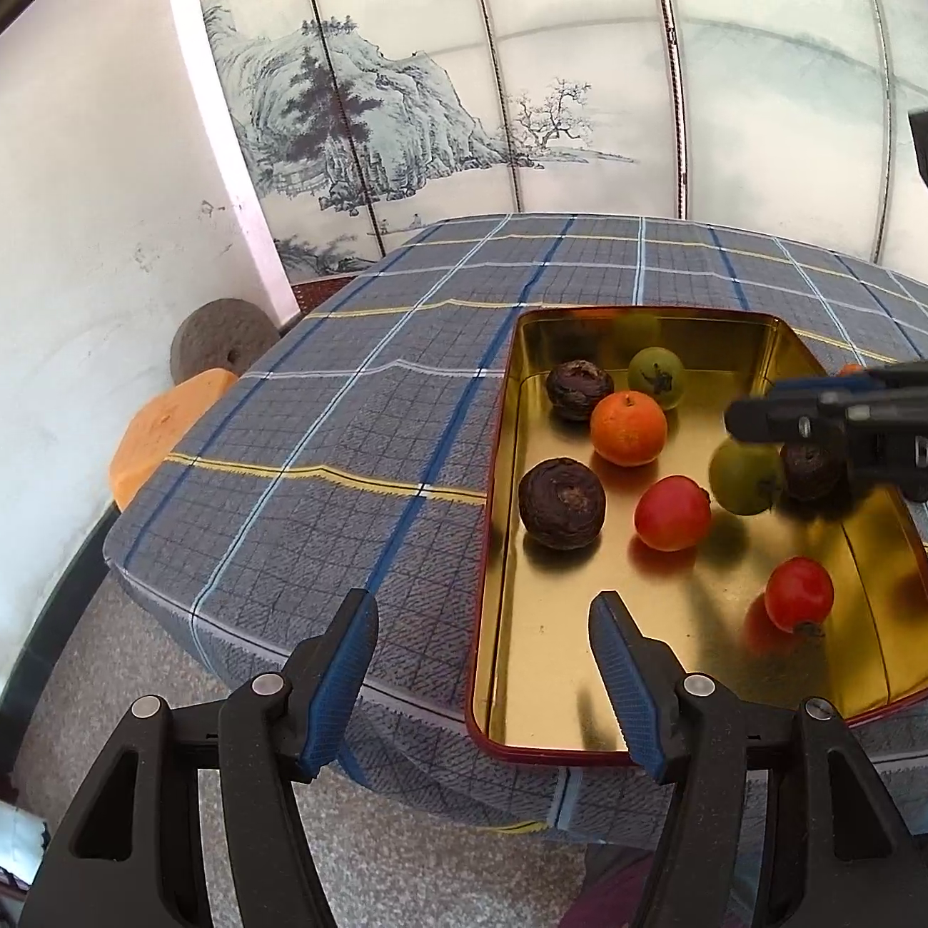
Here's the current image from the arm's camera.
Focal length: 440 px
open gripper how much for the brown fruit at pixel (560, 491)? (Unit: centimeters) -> About 3.8 cm.
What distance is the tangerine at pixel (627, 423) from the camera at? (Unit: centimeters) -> About 20.1 cm.
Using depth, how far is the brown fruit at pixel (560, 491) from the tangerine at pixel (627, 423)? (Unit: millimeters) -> About 53 mm.
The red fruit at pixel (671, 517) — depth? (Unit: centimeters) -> About 16.7 cm.
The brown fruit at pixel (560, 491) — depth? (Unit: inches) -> About 7.2 in.
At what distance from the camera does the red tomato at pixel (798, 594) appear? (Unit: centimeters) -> About 13.2 cm.
